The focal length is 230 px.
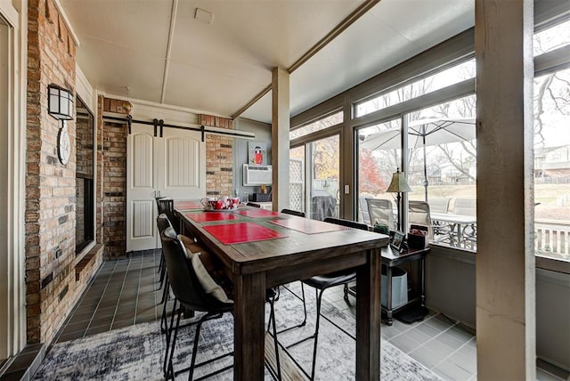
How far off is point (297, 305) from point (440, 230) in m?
1.71

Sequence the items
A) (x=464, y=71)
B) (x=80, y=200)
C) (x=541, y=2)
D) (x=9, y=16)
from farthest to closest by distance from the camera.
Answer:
1. (x=80, y=200)
2. (x=464, y=71)
3. (x=541, y=2)
4. (x=9, y=16)

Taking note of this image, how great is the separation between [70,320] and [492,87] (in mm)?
3331

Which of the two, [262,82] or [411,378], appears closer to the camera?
[411,378]

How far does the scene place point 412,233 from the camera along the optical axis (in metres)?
2.41

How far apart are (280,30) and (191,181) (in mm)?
3203

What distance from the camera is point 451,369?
60.8 inches

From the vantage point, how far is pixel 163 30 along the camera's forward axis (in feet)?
7.50

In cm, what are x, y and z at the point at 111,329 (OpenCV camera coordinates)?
(-145, 117, 195)

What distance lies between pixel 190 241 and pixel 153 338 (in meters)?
0.99

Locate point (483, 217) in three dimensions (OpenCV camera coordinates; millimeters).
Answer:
(802, 110, 940)

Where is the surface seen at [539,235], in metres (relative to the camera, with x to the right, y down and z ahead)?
(1.92, 0.34, 1.75)

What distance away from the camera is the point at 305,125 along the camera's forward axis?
14.7 ft

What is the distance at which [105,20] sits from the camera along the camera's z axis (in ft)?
7.07

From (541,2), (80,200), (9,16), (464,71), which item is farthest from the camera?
(80,200)

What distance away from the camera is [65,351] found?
1674 millimetres

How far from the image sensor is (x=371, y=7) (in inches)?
75.4

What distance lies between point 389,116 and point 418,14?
3.47ft

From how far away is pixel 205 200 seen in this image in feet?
8.48

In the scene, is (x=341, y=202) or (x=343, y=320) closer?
(x=343, y=320)

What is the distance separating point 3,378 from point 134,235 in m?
2.87

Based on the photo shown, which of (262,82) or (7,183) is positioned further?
(262,82)

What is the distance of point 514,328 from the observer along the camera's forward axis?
0.85m
